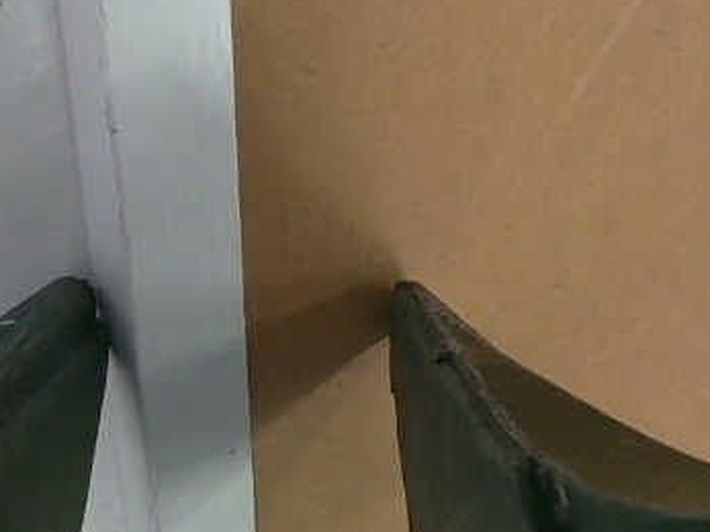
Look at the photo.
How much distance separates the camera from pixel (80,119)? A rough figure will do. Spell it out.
thirteen centimetres
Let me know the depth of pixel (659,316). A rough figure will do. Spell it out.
nineteen centimetres
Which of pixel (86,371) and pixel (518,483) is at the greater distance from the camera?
pixel (86,371)
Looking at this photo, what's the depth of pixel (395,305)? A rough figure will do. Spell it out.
fourteen centimetres
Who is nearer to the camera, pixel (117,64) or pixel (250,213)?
pixel (117,64)
